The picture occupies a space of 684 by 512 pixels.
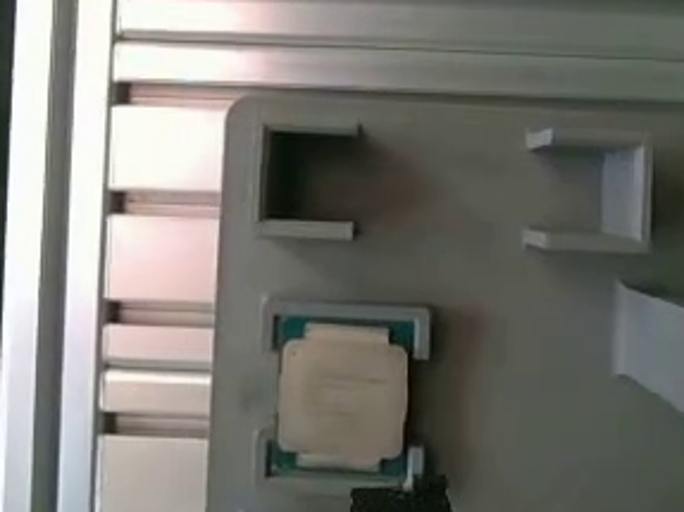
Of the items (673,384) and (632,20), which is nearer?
(673,384)

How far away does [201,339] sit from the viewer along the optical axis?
0.348m

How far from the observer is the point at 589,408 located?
34.2cm

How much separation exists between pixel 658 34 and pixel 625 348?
0.374ft

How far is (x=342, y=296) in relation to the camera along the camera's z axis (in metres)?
0.338

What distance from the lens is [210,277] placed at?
0.346m

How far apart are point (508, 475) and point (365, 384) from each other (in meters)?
0.064

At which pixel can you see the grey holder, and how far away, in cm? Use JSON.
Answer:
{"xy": [542, 363], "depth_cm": 34.0}

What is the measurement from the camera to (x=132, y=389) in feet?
1.147

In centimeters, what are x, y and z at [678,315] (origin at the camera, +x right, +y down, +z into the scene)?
(9.9, 1.7, 28.2)

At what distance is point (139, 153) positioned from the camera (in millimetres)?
343

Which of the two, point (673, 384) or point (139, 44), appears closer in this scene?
point (673, 384)

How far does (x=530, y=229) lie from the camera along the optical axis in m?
0.326

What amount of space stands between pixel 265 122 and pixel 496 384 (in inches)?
4.93

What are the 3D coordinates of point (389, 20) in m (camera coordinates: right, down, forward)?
(0.017, -0.086, 0.339)

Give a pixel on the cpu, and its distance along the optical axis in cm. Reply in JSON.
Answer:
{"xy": [344, 396], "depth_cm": 32.6}

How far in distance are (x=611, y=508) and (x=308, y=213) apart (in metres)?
0.150

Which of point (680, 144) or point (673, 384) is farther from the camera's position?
point (680, 144)

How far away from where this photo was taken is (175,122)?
1.122 feet
